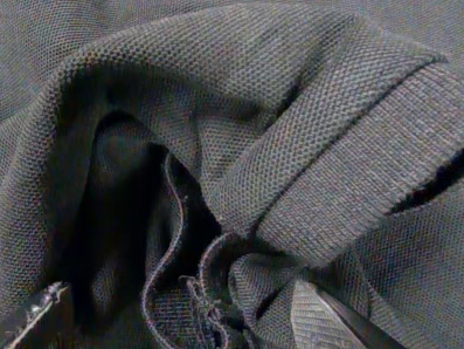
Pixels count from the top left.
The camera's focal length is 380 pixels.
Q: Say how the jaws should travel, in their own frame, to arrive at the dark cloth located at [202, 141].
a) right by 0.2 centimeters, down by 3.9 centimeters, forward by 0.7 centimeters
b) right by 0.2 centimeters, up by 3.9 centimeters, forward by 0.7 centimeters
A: b)
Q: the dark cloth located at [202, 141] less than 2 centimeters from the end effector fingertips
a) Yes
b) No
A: b)
